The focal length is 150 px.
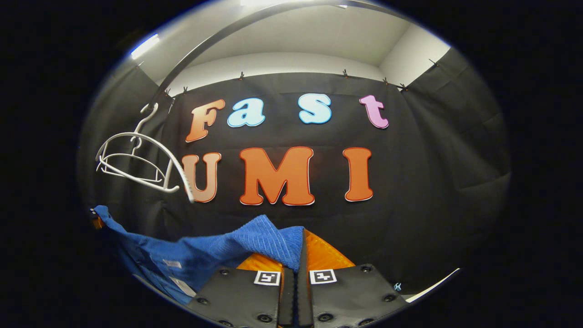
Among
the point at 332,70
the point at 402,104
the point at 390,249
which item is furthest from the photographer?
the point at 332,70

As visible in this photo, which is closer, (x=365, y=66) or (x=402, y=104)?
(x=402, y=104)

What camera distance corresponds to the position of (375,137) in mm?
719

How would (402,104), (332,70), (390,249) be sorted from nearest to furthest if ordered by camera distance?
1. (390,249)
2. (402,104)
3. (332,70)

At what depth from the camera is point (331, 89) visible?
2.607ft

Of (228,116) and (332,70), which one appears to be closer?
(228,116)

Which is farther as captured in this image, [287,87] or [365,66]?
[365,66]

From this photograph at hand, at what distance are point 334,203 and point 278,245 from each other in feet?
2.07

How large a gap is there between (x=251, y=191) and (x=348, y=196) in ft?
1.59

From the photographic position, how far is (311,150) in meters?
0.71

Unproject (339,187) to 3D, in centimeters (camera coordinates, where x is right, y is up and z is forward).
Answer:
(22.7, -11.4, 67.8)

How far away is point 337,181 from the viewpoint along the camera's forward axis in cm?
68.4

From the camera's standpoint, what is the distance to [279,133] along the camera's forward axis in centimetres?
74.7

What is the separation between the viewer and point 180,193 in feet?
2.41

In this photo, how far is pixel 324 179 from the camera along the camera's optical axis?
2.259ft

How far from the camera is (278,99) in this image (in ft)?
2.58

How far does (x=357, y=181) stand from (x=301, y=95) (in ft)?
2.14

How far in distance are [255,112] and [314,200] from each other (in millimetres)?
641

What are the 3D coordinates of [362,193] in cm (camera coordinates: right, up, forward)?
(35.1, -15.0, 66.7)

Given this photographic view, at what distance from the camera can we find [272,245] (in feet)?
0.29

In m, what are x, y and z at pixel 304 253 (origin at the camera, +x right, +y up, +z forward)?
(0.007, -0.067, 0.084)

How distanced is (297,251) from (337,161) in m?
0.66

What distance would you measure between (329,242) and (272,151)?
1.994 ft
